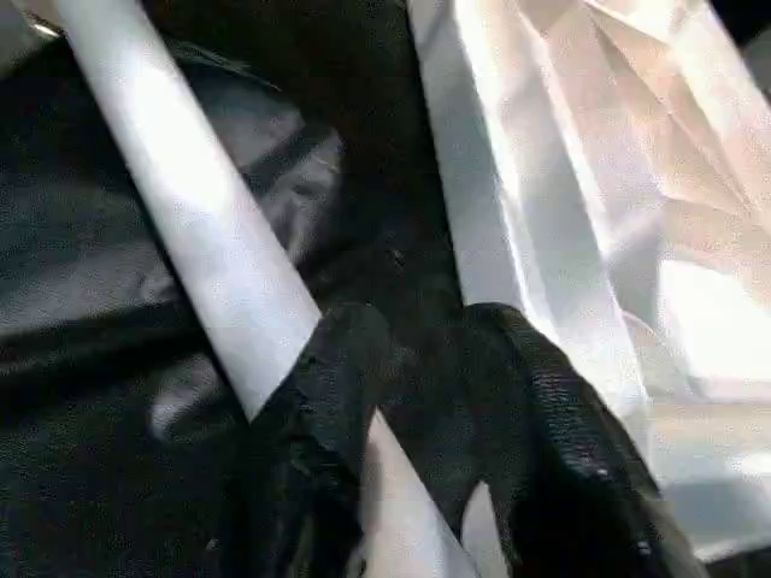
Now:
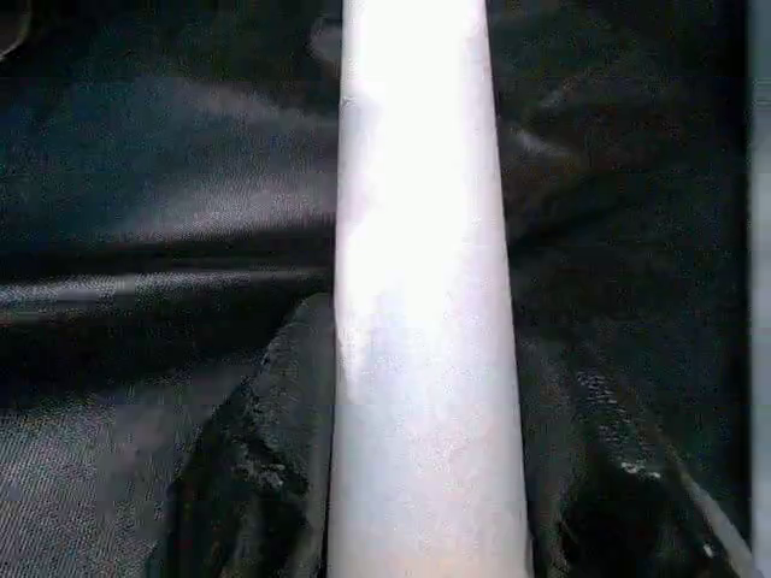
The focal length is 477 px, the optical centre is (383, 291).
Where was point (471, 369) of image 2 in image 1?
[265, 345]
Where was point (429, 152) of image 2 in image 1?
[213, 213]
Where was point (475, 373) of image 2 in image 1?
[268, 347]
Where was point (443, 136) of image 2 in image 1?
[222, 201]
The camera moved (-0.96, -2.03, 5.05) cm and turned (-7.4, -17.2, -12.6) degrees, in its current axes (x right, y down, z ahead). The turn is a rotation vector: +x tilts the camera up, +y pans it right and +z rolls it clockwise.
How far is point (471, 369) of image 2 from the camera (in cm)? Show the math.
Match in image 1: (265, 345)
Lens distortion: small
Without the rotation = (265, 345) rotated by (7.4, 17.2, 12.6) degrees = (408, 272)
Parallax in y = 272 - 369 = -97 px
Pixels from centre = 272 - 291 = -19 px
Depth = (focal length * move down - pixels from centre * move ahead) / parallax = (477 * (-2.03) - (-19) * 5.05) / (-97) = (-968.31 - (-95.95)) / (-97) = -872.36 / (-97) = 9.0 cm
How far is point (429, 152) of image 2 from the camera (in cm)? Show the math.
Match in image 1: (213, 213)
Lens distortion: small
Without the rotation = (213, 213) rotated by (7.4, 17.2, 12.6) degrees = (386, 135)
Parallax in x = 386 - 429 = -43 px
Pixels from centre = 386 - 383 = 3 px
Depth = (focal length * move right - pixels from centre * move ahead) / parallax = (477 * (-0.96) - 3 * 5.05) / (-43) = (-457.92 - 15.15) / (-43) = -473.07 / (-43) = 11.0 cm
